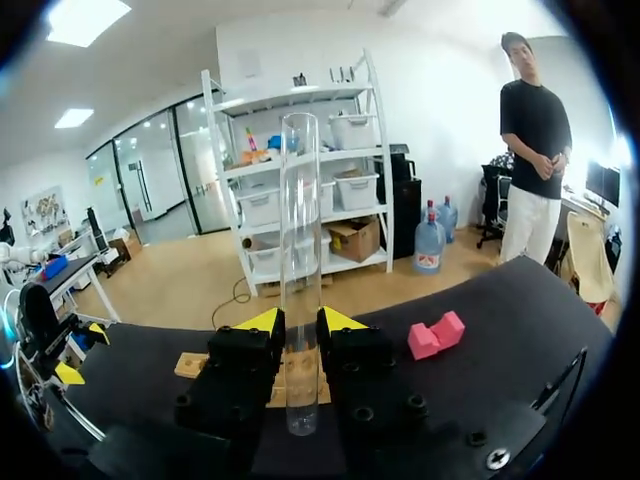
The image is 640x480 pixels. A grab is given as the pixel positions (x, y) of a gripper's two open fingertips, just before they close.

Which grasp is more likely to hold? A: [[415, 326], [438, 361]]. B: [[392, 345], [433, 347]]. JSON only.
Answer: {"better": "A", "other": "slips"}

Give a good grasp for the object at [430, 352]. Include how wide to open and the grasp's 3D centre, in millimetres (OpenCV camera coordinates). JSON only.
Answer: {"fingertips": [[437, 318], [438, 361]], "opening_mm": 89, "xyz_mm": [204, 165, 251]}

